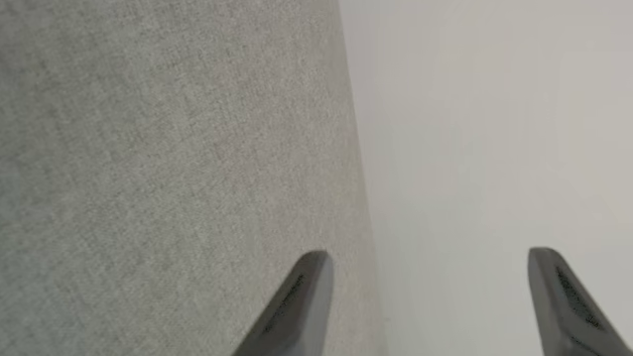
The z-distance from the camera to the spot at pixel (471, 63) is 0.56 m.
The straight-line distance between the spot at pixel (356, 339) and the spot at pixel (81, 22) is 0.27 m.
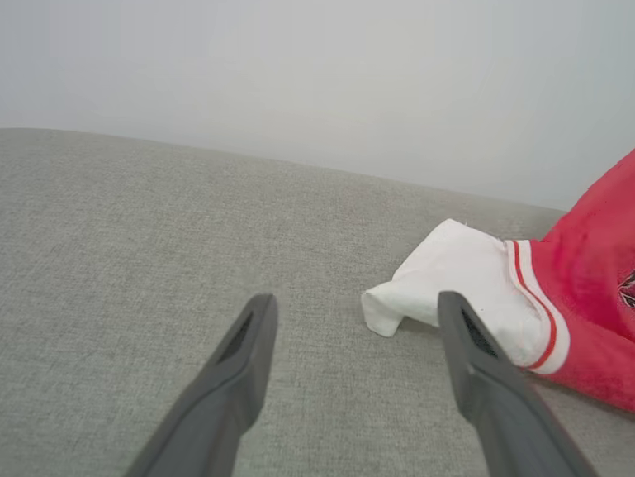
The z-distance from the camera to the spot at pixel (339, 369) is 0.20 m.
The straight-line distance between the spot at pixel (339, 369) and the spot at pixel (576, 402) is 0.13 m.
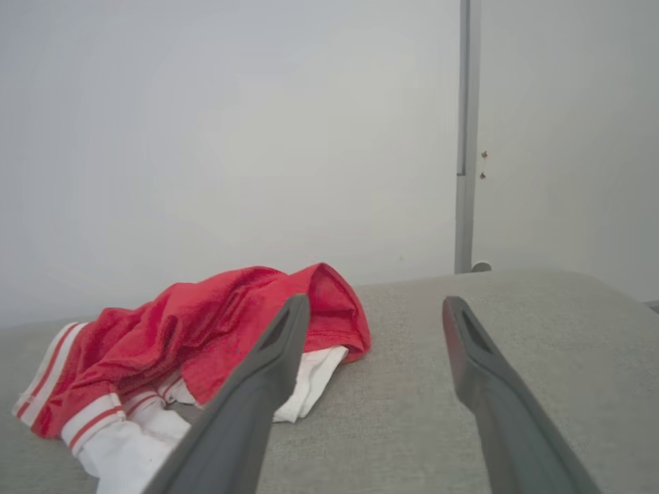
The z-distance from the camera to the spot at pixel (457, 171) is 0.56 m.
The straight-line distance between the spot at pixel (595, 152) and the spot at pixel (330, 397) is 0.67 m.
